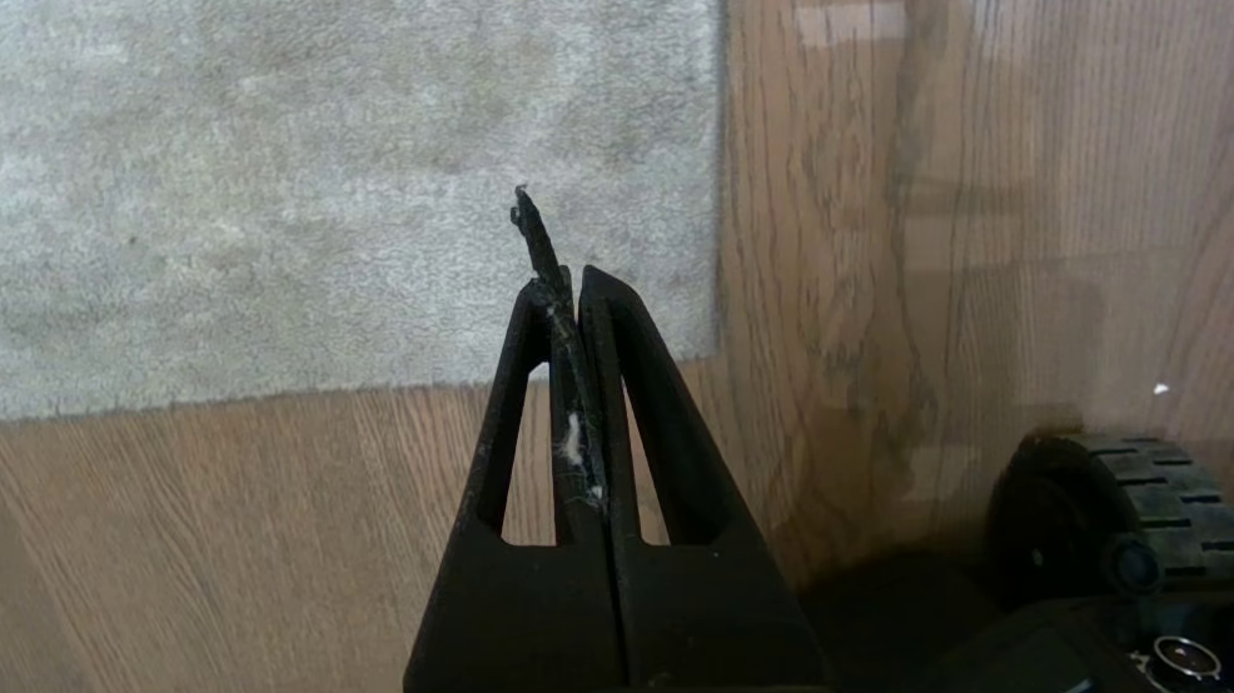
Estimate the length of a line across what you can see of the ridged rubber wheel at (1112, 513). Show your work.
Real span ≈ 13.5 cm
Opposite edges: (987, 523), (1225, 505)
Span in pixels = √((1225 − 987)² + (523 − 505)²) = 239 px
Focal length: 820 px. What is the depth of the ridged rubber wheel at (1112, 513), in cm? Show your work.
Distance from the camera = focal length × real span / span in pixels = 820 × 13.5 / 239 = 46.3 cm
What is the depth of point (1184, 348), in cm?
49.8
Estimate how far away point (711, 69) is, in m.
0.43
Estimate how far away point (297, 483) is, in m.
0.55
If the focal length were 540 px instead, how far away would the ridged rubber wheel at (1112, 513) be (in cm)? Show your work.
Distance from the camera = focal length × real span / span in pixels = 540 × 13.5 / 239 = 30.5 cm
